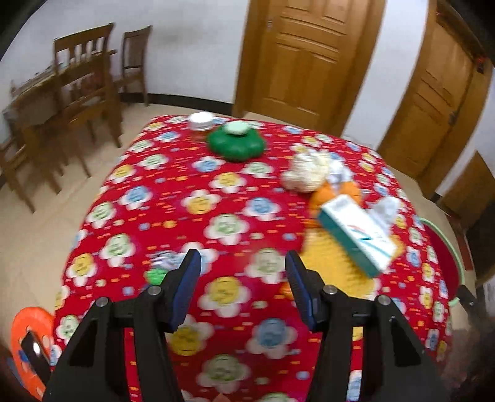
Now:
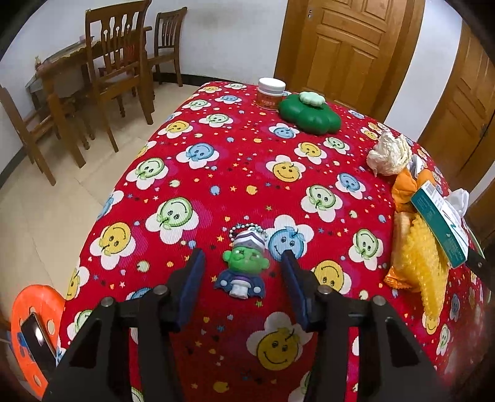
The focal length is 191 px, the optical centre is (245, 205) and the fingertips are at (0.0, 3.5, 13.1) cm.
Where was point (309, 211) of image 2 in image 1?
[214, 237]
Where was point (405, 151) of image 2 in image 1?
[325, 167]
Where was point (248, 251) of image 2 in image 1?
[161, 271]
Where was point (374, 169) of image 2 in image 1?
[291, 188]
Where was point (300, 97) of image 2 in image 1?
[224, 129]
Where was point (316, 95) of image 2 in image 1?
[240, 123]
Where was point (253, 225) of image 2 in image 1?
[168, 252]
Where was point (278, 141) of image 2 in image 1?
[199, 176]
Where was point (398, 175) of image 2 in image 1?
[317, 191]
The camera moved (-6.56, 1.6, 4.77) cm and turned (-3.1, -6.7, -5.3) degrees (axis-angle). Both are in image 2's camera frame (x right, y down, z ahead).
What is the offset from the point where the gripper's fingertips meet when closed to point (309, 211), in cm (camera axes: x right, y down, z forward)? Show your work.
Same point in image 1: (214, 237)
Lens distortion: small
Without the rotation = (214, 237) rotated by (3.1, 6.7, 5.3) degrees = (234, 224)
Shift in x = 234 - 309 = -75 px
Pixels from centre = 234 - 245 = -11 px
Depth = (focal length * move right - pixels from centre * move ahead) / shift = (191 * (-6.56) - (-11) * 4.77) / (-75) = (-1252.96 - (-52.47)) / (-75) = -1200.49 / (-75) = 16.0 cm
Right of the camera: about 5.6 cm
Down from the camera: about 0.6 cm
From the fingertips = (right, down, depth) - fingertips = (5.6, 0.6, 16.0) - (0.0, 3.5, 13.1) = (5.6, -2.9, 2.9) cm
Would the fingertips close on that exact spot? no
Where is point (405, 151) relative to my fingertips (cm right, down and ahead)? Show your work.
Same point in image 1: (325, 167)
Lens distortion: too large to triangulate
Estimated depth: about 17.0 cm
Right of the camera: about 20.2 cm
Down from the camera: about -6.7 cm
From the fingertips = (right, down, depth) - fingertips = (20.2, -6.7, 17.0) - (0.0, 3.5, 13.1) = (20.2, -10.2, 3.9) cm
Would the fingertips close on that exact spot? no
